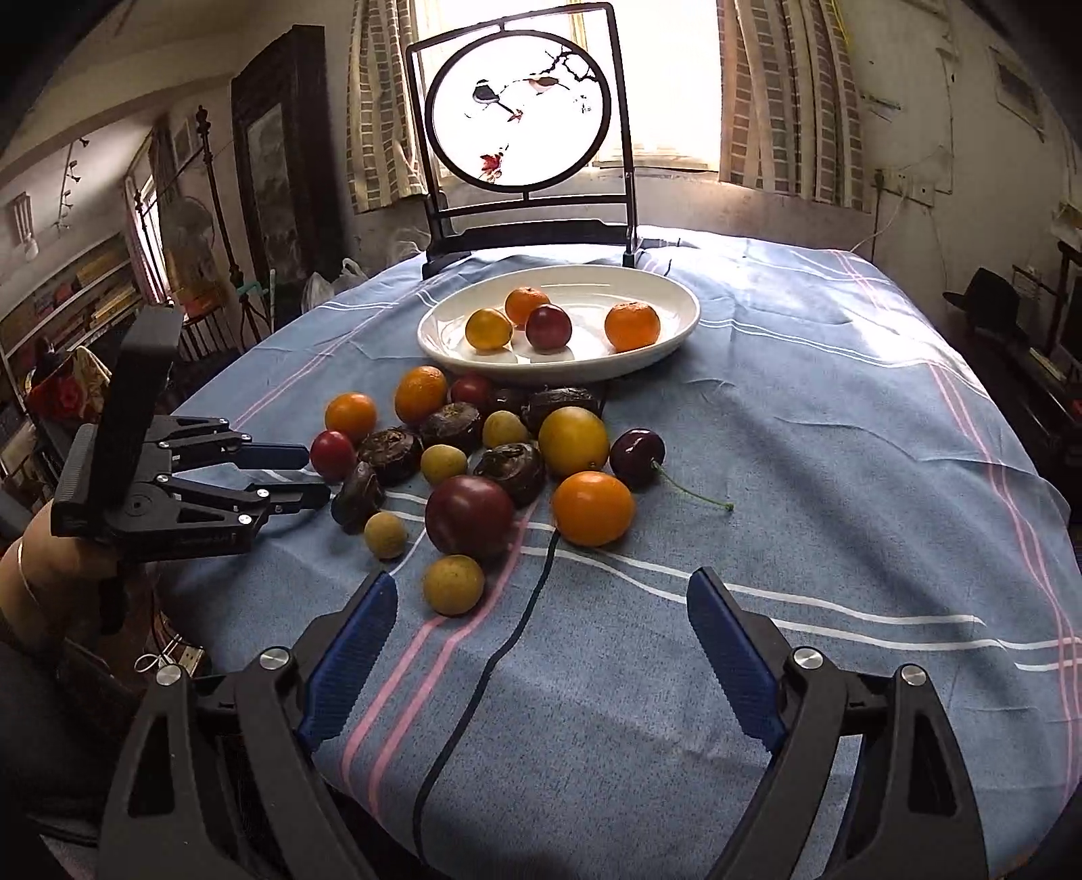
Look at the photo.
To centre the red tomato at pixel [333, 455] in the photo, should the red tomato at pixel [333, 455] be slid right or left, as seen from the camera?
A. right
B. left
A
If I flick the blue cloth at pixel [812, 474] sideways toward whichever left-or-right border of the image is closest, does it go left or right?
A. right
B. left
A
If a second camera were placed far out along the first camera's view direction, facing back at it, which object would it see as more distant, the orange at pixel [594, 508] or the black-framed bird screen at pixel [521, 109]?
A. the black-framed bird screen
B. the orange
B
Which side of the image, left or right, is farther from the blue cloth at pixel [812, 474]?
A. right
B. left
B
